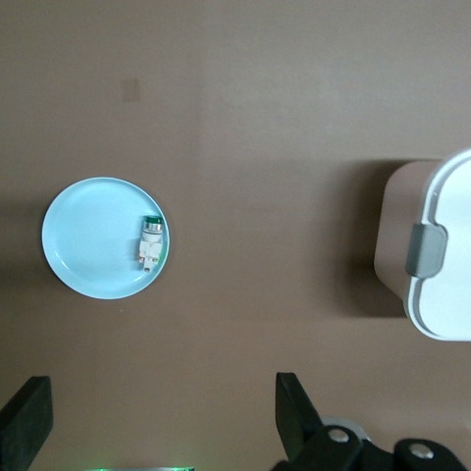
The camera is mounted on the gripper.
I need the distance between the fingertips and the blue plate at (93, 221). ~43.1cm
